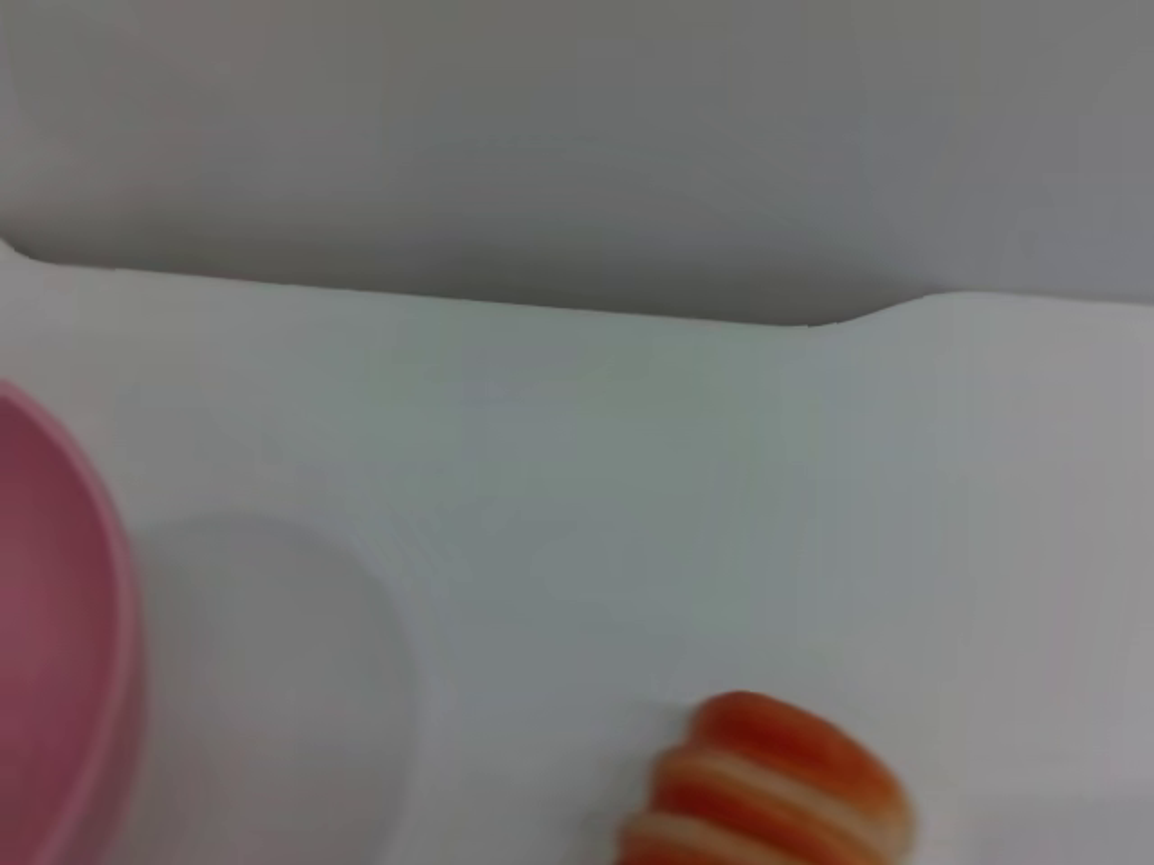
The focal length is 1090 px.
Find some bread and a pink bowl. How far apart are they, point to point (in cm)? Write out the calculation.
Bread: pixel (767, 784), depth ≈ 26.3 cm
Pink bowl: pixel (69, 613), depth ≈ 31.9 cm
Difference across the image ≈ 19.6 cm
Depth difference = 31.9 − 26.3 = 5.6 cm
Straight-line distance = √(difference across the image² + depth difference²) = √(19.6² + 5.6²) = 20.4 cm
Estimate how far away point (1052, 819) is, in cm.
26.4
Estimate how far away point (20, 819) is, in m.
0.29
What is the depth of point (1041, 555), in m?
0.31
